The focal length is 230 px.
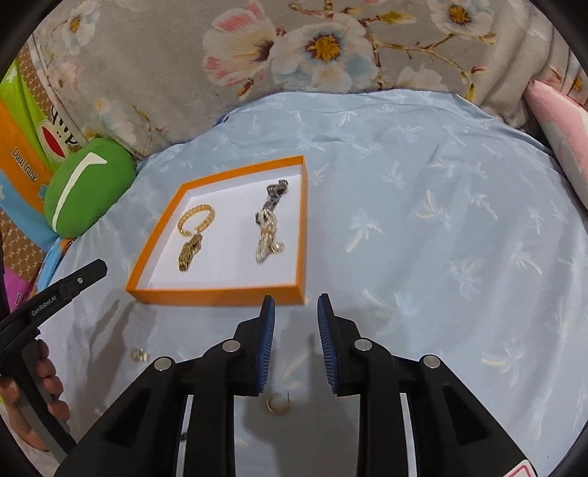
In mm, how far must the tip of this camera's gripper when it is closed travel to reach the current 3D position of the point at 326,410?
82

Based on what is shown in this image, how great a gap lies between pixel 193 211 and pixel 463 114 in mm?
583

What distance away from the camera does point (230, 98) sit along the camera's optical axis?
1.437 feet

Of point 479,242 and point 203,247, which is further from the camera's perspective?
point 203,247

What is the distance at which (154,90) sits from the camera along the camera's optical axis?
0.38m

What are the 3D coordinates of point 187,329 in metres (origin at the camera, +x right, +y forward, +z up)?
(-0.108, 0.198, -0.082)

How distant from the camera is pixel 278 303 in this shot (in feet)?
0.63

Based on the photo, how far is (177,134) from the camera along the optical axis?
50.2 centimetres

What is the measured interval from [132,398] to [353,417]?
139 mm

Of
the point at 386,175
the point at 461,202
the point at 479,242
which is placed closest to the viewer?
the point at 479,242

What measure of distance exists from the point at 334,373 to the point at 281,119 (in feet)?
1.43

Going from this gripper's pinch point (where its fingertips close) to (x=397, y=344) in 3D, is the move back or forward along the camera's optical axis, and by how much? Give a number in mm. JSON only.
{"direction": "forward", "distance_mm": 19}

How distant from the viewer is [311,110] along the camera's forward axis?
1.251 ft

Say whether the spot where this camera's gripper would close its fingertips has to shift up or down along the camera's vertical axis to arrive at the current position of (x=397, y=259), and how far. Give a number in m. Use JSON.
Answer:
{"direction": "up", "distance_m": 0.025}

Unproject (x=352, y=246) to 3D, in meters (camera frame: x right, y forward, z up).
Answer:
(0.056, 0.221, 0.000)

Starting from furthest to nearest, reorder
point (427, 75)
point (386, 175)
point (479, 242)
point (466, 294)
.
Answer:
point (427, 75) → point (386, 175) → point (479, 242) → point (466, 294)

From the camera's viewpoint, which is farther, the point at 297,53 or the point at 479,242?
the point at 297,53

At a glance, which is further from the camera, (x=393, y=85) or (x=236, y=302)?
(x=393, y=85)

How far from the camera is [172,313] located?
0.21m

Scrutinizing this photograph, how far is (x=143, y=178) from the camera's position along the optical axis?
1.496 ft

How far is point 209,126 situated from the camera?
0.50 metres

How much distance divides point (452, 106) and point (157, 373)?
607 mm

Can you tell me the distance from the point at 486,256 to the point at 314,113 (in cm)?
36.6

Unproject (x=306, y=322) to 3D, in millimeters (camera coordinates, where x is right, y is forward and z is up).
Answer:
(9, 180, -62)

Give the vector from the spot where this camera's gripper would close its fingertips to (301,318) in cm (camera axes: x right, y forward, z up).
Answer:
(0.4, 5.5, -2.4)

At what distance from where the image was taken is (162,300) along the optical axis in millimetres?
213

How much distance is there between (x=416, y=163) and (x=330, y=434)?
33.1 centimetres
